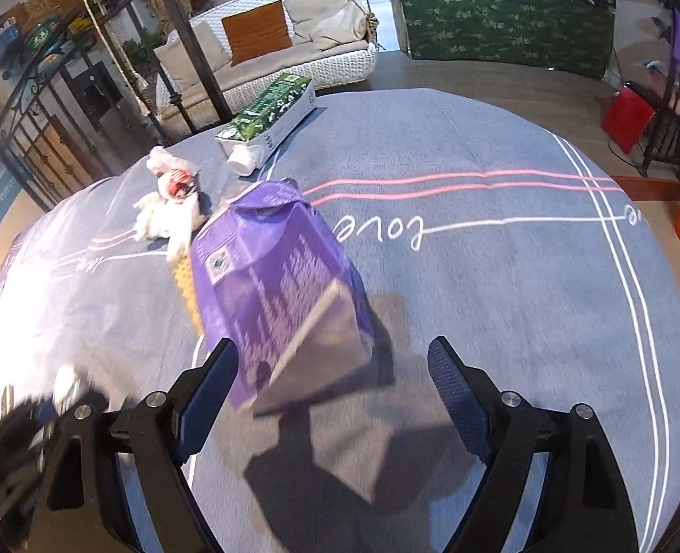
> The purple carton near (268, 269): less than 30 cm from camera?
yes
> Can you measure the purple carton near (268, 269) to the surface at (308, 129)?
around 20.1 cm
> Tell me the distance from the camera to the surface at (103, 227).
around 31.2 cm
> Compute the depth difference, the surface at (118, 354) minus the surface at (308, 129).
around -9.3 cm
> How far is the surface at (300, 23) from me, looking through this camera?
around 107.7 cm
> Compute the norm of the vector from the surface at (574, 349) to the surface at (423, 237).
around 12.2 cm
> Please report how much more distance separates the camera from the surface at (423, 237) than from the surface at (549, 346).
around 5.6 cm
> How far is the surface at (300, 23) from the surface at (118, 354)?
around 167.6 cm
